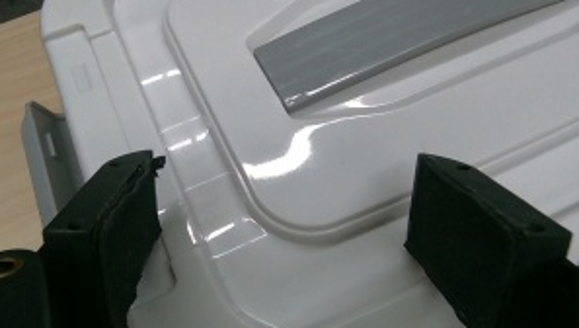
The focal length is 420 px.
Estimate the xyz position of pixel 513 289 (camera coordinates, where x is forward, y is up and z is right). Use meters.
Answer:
(0.074, -0.021, 0.037)

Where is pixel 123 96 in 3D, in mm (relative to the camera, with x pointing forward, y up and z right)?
(154, 25, -62)

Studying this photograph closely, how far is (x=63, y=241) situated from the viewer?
2.59 inches

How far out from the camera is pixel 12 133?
0.263m

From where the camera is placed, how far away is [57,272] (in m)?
0.067

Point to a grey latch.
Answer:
(45, 157)

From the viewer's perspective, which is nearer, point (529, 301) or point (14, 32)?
point (529, 301)

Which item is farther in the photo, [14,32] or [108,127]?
[14,32]

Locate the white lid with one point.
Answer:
(383, 123)

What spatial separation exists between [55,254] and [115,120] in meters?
0.087

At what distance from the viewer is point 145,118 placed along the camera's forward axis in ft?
0.483

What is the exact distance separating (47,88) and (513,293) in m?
0.301

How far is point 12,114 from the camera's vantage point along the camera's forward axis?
0.270 m

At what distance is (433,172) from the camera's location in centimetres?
9.4

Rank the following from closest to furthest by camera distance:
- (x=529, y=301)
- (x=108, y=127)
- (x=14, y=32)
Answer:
(x=529, y=301) < (x=108, y=127) < (x=14, y=32)

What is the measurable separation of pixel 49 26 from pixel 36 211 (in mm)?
125

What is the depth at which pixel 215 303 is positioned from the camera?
97 millimetres

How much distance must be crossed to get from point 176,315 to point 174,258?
17 mm

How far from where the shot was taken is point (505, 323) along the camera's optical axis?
0.076 meters
